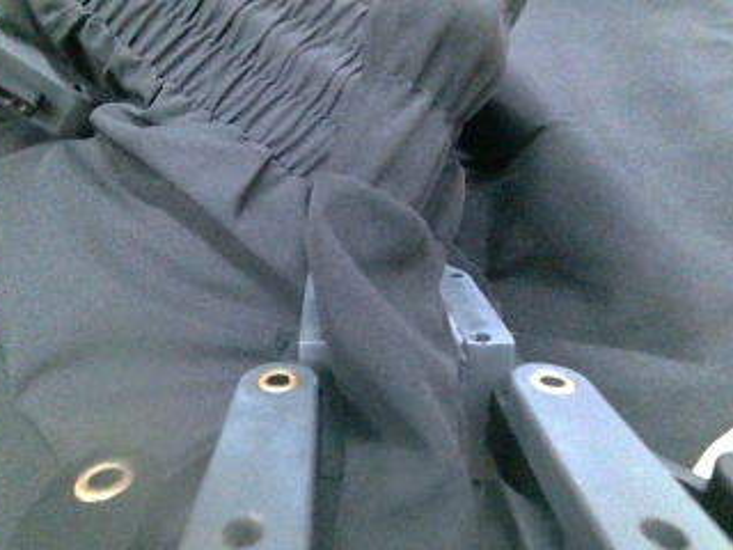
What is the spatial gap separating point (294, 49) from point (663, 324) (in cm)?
12.5

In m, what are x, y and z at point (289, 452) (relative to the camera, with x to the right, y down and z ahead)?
(-0.009, 0.020, 0.056)

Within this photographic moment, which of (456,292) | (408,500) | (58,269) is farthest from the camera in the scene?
(58,269)

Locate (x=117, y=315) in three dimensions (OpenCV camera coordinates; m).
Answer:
(-0.059, 0.010, 0.115)

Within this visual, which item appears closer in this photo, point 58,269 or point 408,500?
point 408,500

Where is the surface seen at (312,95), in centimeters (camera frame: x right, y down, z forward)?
(-1.6, -5.2, 14.3)

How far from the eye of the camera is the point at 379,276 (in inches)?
3.30

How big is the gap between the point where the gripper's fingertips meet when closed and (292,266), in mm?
22

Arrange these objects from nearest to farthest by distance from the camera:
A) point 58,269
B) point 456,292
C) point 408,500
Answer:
point 408,500
point 456,292
point 58,269

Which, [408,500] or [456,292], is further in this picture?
[456,292]

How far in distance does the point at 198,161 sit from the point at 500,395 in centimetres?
9.7

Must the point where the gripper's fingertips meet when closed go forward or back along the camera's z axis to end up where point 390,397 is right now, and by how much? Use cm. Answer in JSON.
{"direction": "back", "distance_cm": 4.1}

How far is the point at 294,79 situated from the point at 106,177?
63mm

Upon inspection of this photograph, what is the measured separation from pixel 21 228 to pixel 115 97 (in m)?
0.049

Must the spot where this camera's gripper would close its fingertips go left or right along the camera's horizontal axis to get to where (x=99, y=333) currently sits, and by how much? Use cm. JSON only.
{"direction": "left", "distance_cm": 6.5}

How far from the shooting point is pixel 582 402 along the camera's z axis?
0.066m

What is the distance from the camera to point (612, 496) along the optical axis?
5.1 cm

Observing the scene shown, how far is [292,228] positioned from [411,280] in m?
0.046

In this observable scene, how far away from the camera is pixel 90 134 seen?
0.153 metres

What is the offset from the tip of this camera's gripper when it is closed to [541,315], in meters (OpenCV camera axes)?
(0.043, 0.004, 0.019)

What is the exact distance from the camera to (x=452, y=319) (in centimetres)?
8.3

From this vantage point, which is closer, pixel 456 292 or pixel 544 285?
pixel 456 292

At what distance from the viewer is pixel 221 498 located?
49mm

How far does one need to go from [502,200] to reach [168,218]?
9.6 centimetres

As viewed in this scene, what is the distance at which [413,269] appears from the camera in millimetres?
86

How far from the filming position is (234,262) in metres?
0.122

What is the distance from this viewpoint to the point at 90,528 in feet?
0.155
